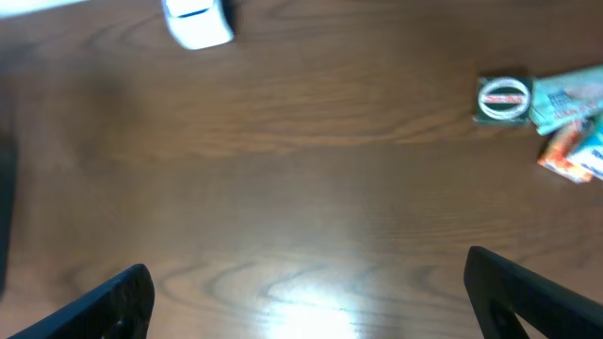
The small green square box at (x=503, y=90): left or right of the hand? Right
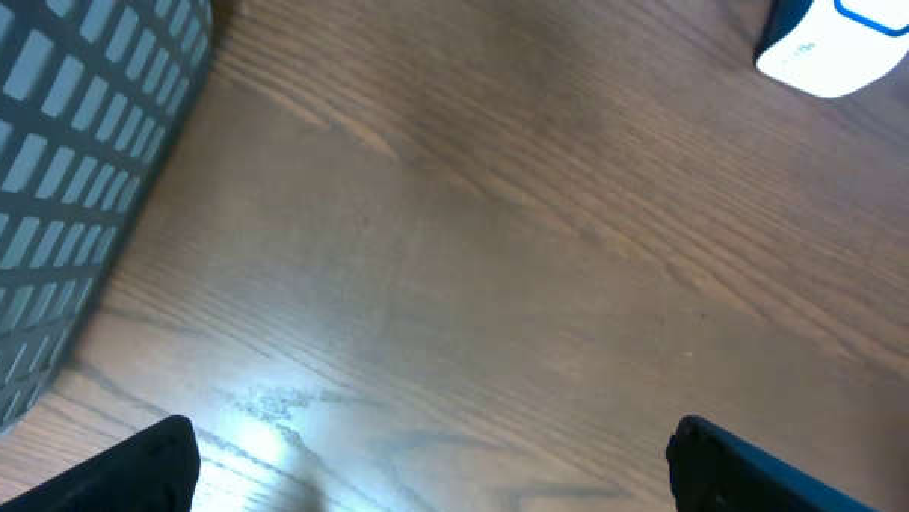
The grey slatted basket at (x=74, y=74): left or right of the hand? Left
